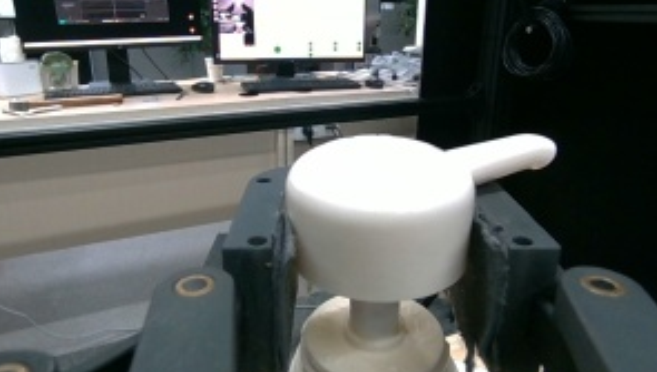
Query: How much distance separates the camera from point x=152, y=5, in cm? Round it.
Result: 170cm.
Query: How much distance separates the camera from point x=560, y=157, in cm? Round it.
Result: 127cm.
Query: How much distance separates the camera from point x=87, y=76, in cm? Round it.
Result: 190cm.
Query: How much distance separates the camera from point x=128, y=219, in cm? Round it.
Result: 154cm.
Query: How much distance separates the camera from point x=595, y=21, in cm? Round it.
Result: 113cm.
Query: How much distance separates the camera from point x=457, y=18, in cm? Round it.
Result: 130cm.
